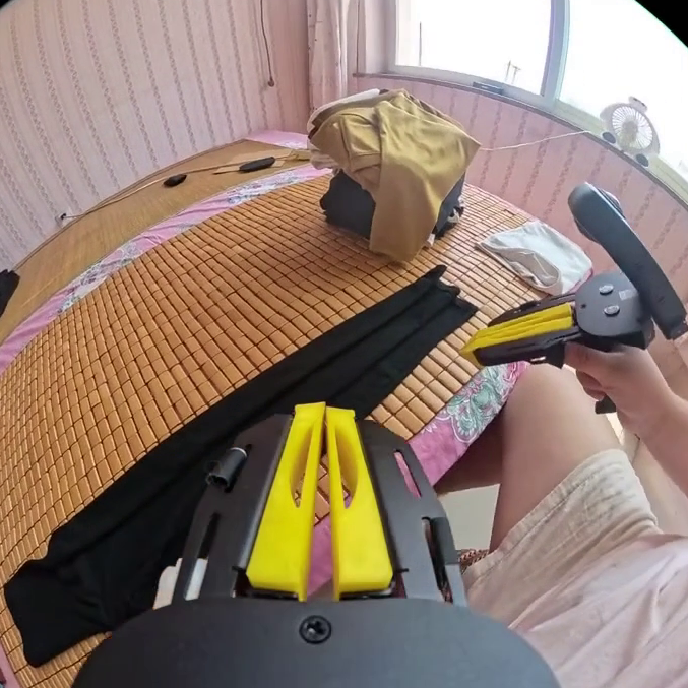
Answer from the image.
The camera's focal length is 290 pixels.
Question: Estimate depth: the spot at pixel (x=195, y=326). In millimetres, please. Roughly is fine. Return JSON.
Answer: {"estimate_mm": 548}

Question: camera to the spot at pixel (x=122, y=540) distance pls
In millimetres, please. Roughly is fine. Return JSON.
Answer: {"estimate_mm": 262}

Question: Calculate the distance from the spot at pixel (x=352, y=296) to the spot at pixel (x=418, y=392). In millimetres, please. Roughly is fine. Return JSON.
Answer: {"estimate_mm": 243}

